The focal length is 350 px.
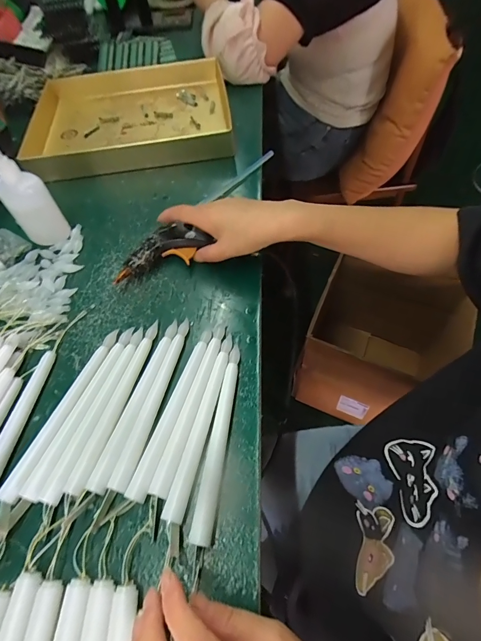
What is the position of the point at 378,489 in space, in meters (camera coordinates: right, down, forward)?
(0.150, 0.184, 0.379)

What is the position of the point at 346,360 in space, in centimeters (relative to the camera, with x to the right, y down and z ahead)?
(24.1, 9.2, 79.4)

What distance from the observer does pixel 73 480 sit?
0.286 m

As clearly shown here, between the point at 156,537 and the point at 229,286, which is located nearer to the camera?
the point at 156,537

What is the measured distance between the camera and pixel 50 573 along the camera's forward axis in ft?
0.840

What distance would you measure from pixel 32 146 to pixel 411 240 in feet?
1.922

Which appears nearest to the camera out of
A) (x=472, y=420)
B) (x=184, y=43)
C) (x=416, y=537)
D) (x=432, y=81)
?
(x=472, y=420)

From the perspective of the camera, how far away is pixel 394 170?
2.987 ft

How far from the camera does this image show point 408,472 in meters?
0.342

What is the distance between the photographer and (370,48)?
779 millimetres

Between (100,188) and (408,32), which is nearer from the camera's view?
(100,188)

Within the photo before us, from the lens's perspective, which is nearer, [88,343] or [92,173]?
[88,343]

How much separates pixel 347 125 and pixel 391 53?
0.547 feet

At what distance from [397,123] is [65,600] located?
0.984 meters

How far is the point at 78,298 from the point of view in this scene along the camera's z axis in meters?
0.402

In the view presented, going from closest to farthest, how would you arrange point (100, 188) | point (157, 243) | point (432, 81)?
point (157, 243)
point (100, 188)
point (432, 81)

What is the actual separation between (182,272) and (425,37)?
0.749 metres

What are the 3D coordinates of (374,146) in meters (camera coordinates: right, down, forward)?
(0.337, -0.438, 0.881)

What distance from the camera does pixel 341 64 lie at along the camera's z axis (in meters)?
0.775

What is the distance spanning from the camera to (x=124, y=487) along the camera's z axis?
0.926 ft

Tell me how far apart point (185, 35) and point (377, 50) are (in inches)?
17.88

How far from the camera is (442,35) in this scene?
66.5 centimetres

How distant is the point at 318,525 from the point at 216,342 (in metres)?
0.373
